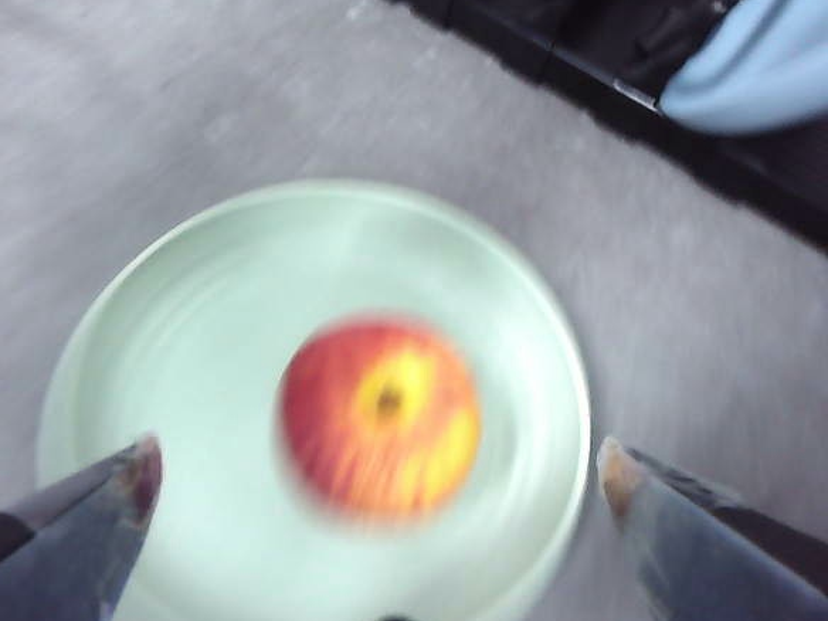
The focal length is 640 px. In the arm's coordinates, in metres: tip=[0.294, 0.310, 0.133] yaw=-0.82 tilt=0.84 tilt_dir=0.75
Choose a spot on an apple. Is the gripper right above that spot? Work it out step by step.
Apple: pixel (379, 399)
Going straight down, the gripper lands at: (379, 517)
Gap right in the image ≈ 0.000 m
Gap up in the image ≈ 0.032 m
Image right, in the arm's axes = (cos(yaw), sin(yaw)) = (cos(-0.82), sin(-0.82)) = (0.682, -0.731)
Image up, in the arm's axes = (-sin(yaw), cos(yaw)) = (0.731, 0.682)
Move = gap right × image right + gap up × image up = 0.000 × (0.682, -0.731) + 0.032 × (0.731, 0.682) = (0.023, 0.022) m
Goal = tip + move = (0.294, 0.310) + (0.023, 0.022) = (0.317, 0.332) m
Length of the move = √(0.023² + 0.022²) = 0.032 m
Lined up (within 0.02 m)? 0.032 ≥ 0.02, so no
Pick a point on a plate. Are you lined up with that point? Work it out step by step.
Plate: pixel (250, 583)
Going straight down, the gripper lands at: (379, 517)
Gap right in the image ≈ -0.046 m
Gap up in the image ≈ -0.014 m
Image right, in the arm's axes = (cos(yaw), sin(yaw)) = (cos(-0.82), sin(-0.82)) = (0.682, -0.731)
Image up, in the arm's axes = (-sin(yaw), cos(yaw)) = (0.731, 0.682)
Move = gap right × image right + gap up × image up = -0.046 × (0.682, -0.731) + (-0.014) × (0.731, 0.682) = (-0.042, 0.024) m
Goal = tip + move = (0.294, 0.310) + (-0.042, 0.024) = (0.252, 0.334) m
Length of the move = √((-0.042)² + 0.024²) = 0.048 m
Lined up (within 0.02 m)? 0.048 ≥ 0.02, so no
